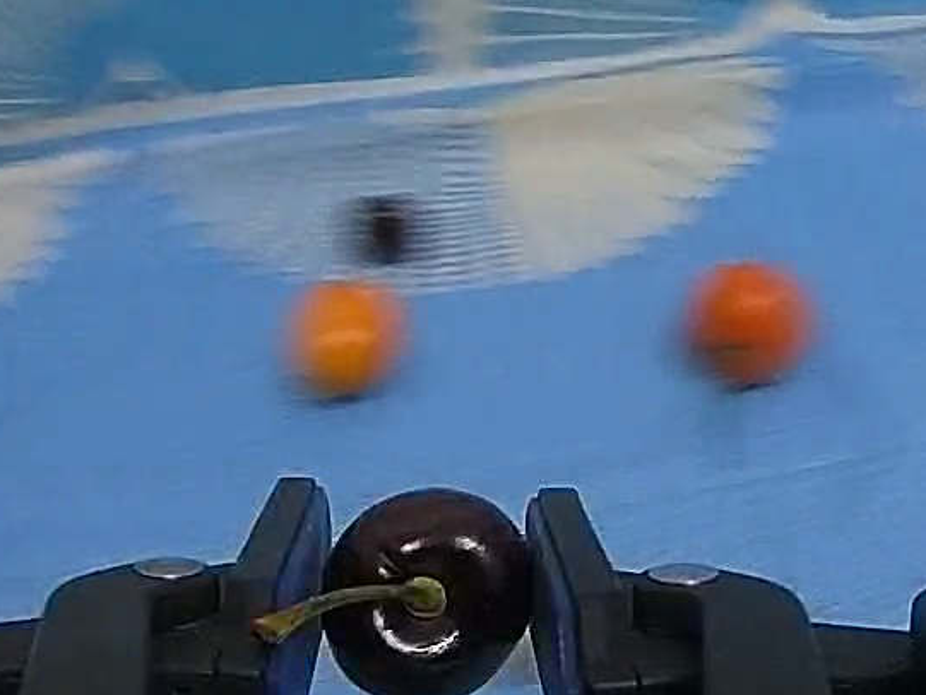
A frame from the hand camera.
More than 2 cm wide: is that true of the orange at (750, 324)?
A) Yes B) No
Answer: A)
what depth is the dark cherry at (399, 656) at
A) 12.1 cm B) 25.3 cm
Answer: A)
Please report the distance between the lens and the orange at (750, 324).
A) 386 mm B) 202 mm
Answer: A)
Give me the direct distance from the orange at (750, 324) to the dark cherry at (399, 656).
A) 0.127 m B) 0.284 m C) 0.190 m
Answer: B)
